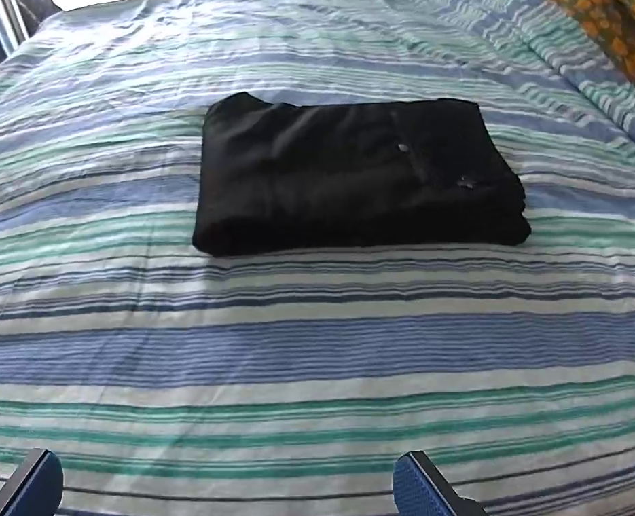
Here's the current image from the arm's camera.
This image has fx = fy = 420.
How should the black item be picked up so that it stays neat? Support it from underneath and keep it level so that it doesn't unfold.
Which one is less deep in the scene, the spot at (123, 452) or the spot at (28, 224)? spot at (123, 452)
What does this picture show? A folded black garment lies on a bed covered with a blue, green and white striped sheet, with the tips of a gripper at the bottom edge.
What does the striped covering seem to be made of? It seems to be made of thin woven fabric, perhaps cotton.
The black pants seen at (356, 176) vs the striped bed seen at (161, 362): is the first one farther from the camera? yes
